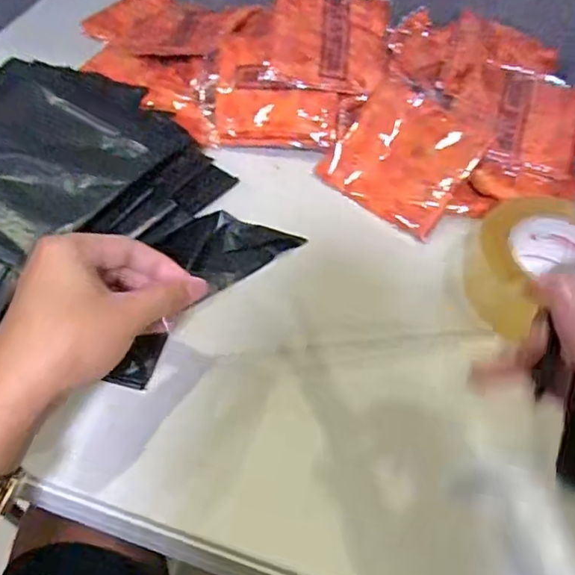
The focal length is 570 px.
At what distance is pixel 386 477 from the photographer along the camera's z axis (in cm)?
38.3

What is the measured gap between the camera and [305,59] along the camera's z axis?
56.6 cm

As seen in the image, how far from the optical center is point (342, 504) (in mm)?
373

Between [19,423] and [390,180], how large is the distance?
38.3 cm

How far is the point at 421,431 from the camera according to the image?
398mm

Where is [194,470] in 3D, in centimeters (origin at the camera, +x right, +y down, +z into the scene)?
(-6.2, 12.3, 38.5)

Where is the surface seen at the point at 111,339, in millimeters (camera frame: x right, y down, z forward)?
(-100, 30, 327)

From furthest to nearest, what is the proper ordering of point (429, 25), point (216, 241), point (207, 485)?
point (429, 25), point (216, 241), point (207, 485)

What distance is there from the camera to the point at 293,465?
1.278ft

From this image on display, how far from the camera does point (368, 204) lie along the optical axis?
1.752 ft

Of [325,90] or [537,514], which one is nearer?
[537,514]

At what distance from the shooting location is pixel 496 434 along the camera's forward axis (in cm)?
39.2

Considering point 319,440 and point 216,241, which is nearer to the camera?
point 319,440

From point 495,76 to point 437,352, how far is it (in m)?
0.327

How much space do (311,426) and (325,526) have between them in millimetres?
68

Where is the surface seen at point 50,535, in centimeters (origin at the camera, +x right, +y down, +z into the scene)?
(-23.3, 24.4, 56.4)

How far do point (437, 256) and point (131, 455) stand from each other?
0.297m

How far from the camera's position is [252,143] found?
0.570 meters

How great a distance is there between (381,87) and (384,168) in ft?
0.284

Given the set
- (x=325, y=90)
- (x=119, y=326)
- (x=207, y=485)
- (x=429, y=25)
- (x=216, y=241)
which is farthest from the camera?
(x=429, y=25)

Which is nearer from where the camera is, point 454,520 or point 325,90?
point 454,520

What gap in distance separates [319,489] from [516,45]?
0.523 meters

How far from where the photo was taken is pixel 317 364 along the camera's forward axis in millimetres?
430
